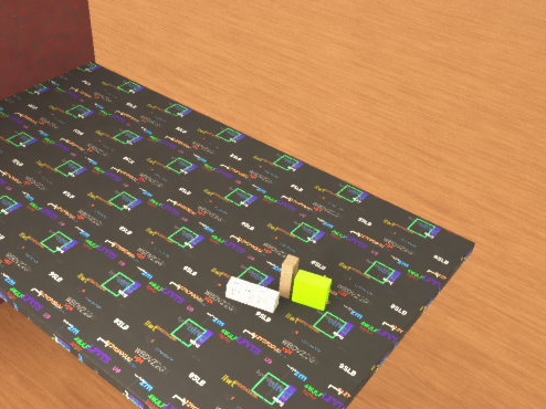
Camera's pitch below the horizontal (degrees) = 38°
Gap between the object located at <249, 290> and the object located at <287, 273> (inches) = 0.8 in
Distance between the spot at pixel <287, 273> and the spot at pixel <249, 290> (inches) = 3.0 in
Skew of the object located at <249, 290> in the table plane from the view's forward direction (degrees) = 73°
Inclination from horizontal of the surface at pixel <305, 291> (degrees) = 90°
